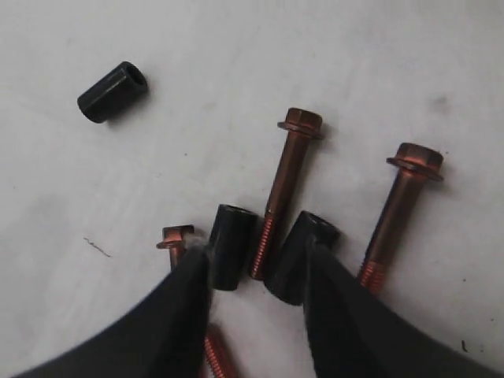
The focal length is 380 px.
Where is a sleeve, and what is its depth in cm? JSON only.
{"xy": [232, 246], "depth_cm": 16.2}
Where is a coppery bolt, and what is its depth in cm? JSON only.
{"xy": [285, 193], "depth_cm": 16.3}
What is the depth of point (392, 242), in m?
0.143
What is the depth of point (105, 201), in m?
0.213
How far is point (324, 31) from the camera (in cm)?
17.6
